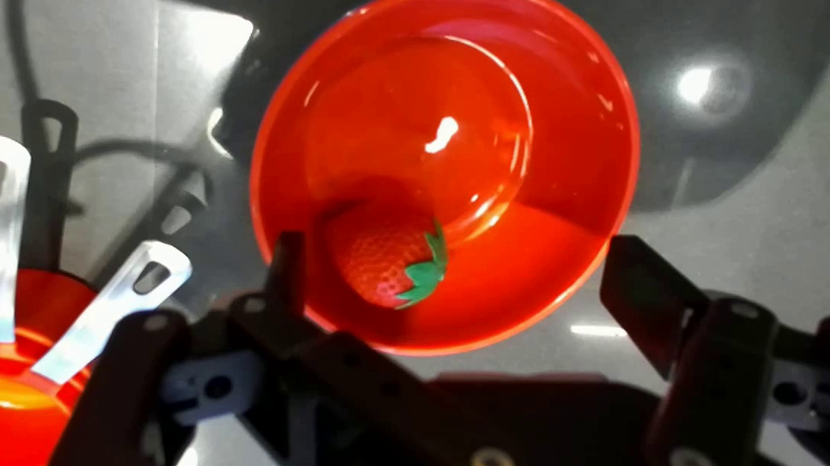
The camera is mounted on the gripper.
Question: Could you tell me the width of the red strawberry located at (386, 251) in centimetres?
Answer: 4.1 cm

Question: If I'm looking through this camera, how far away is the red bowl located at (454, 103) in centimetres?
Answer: 23.4 cm

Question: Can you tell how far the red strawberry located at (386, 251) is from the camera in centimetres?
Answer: 20.3 cm

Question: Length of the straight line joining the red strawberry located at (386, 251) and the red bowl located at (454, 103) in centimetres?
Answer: 7.3 cm

